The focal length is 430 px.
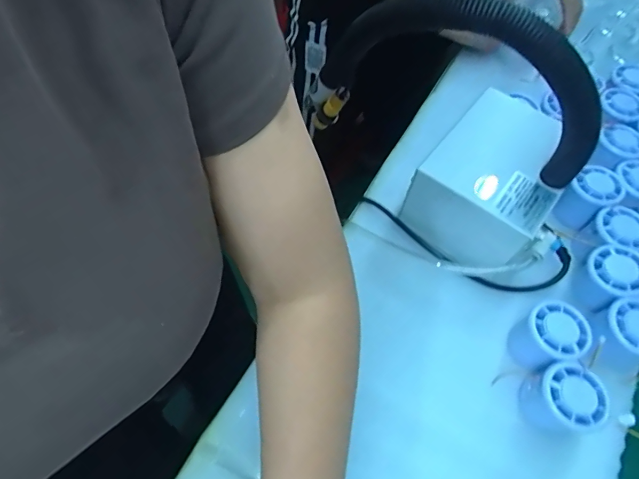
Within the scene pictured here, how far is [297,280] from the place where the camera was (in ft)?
0.777

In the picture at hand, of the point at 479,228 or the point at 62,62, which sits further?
the point at 479,228

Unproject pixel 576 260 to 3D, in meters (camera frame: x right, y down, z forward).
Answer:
(0.287, 0.024, 0.486)

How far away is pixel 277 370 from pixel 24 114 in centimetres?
19.5

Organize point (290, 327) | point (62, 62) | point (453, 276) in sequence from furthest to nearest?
point (453, 276) > point (290, 327) > point (62, 62)

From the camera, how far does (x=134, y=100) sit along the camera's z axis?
0.446ft

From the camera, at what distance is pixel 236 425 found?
0.403 metres

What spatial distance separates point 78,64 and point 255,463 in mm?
366

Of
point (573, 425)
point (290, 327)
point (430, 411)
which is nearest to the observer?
point (290, 327)

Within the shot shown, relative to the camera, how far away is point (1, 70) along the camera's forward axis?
0.365 feet

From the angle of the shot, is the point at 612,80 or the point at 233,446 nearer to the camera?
the point at 233,446

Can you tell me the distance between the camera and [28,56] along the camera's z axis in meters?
0.116

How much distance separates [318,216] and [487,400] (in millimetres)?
296

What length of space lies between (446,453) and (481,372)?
3.30 inches

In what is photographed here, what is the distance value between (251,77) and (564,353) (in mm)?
378

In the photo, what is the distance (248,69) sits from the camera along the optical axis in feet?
0.559

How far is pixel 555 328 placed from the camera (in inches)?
16.11

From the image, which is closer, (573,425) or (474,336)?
(573,425)

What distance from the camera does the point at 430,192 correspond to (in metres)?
0.444

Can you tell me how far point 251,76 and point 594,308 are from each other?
1.493ft

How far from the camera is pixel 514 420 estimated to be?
40.6 cm

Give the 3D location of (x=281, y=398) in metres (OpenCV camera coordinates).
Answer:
(-0.023, 0.096, 0.262)

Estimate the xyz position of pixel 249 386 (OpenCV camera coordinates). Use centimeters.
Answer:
(-6.8, 14.1, 41.4)
